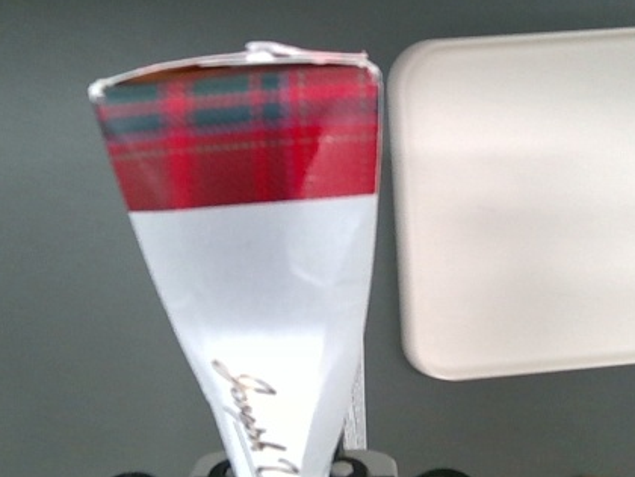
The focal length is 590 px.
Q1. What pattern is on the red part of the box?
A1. It has a tartan plaid pattern.

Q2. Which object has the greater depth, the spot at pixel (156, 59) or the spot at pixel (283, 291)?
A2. Depth comparison of the spot at pixel (156, 59) and the spot at pixel (283, 291): the farther is the spot at pixel (156, 59).

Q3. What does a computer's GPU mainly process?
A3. Graphics and parallel computations

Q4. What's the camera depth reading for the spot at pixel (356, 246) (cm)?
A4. The depth of the spot at pixel (356, 246) is 9.6 cm.

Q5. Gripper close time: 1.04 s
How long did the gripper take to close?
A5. The gripper took 1.04 s to close.

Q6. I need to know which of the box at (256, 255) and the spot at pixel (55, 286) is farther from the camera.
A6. Given the box at (256, 255) and the spot at pixel (55, 286), the farther one from the lens is the spot at pixel (55, 286).

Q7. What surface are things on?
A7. They are on a plain, dark grey surface.

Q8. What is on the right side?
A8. It is a pale, shallow tray with rounded corners.

